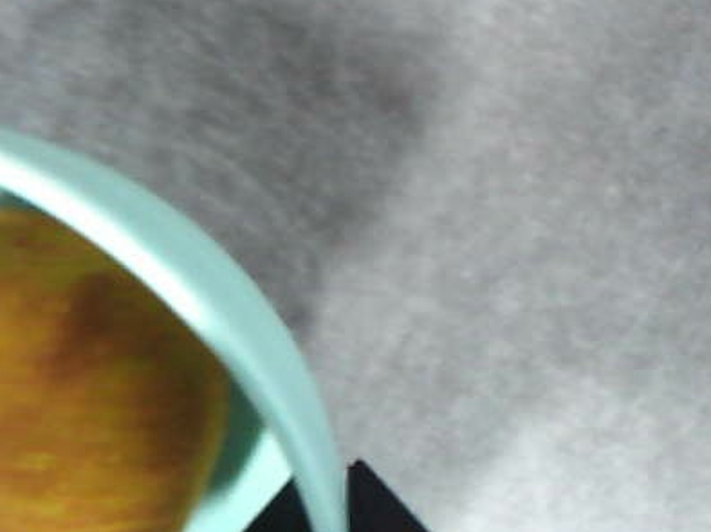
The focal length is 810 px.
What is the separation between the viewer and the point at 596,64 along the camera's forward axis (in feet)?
0.393

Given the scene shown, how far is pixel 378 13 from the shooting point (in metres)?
0.122

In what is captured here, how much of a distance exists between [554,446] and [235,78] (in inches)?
3.16

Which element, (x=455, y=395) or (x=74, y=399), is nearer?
(x=74, y=399)

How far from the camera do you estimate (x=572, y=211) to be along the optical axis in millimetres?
126

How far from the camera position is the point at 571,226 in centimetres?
12.7

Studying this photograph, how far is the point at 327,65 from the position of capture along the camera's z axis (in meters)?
0.125

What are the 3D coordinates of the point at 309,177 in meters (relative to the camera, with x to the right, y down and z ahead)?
(-0.007, -0.014, 0.130)

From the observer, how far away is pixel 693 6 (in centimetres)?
11.6

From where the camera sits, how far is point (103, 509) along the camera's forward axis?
0.104 m

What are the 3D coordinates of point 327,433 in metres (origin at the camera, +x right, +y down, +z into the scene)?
(-0.003, 0.021, 0.101)

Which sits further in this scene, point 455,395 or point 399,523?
point 455,395

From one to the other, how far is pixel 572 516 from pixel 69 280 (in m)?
0.093

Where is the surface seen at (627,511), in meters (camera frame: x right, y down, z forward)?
(0.046, 0.042, 0.140)

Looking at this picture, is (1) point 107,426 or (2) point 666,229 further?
(2) point 666,229

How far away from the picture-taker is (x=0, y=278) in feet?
0.351

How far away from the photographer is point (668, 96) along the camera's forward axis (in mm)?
120

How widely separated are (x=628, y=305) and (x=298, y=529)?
6.4 cm

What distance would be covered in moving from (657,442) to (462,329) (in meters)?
0.037

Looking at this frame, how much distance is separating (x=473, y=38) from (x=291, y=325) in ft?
0.178
